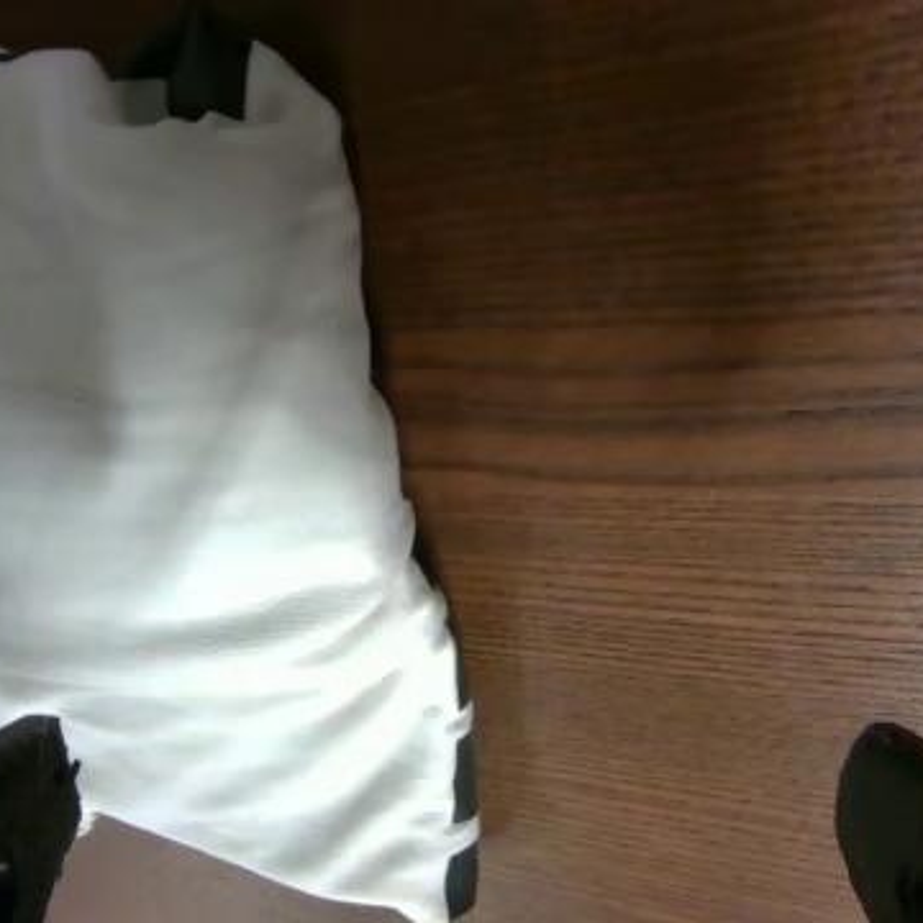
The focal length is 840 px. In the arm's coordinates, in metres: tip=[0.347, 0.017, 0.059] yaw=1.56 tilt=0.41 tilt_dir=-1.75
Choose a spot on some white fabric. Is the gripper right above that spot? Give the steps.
White fabric: at (6, 321)
Going straight down, the gripper lands at: (606, 527)
Error right in the image ≈ -0.110 m
Error up in the image ≈ 0.035 m
Image right, in the arm's axes = (cos(yaw), sin(yaw)) = (cos(1.56), sin(1.56)) = (0.011, 1.000)
Image up, in the arm's axes = (-sin(yaw), cos(yaw)) = (-1.000, 0.011)
Move = error right × image right + error up × image up = -0.110 × (0.011, 1.000) + 0.035 × (-1.000, 0.011) = (-0.036, -0.110) m
Goal = tip + move = (0.347, 0.017) + (-0.036, -0.110) = (0.311, -0.093) m
Distance to move = √((-0.036)² + (-0.110)²) = 0.116 m
Lined up (within 0.02 m)? 0.116 ≥ 0.02, so no
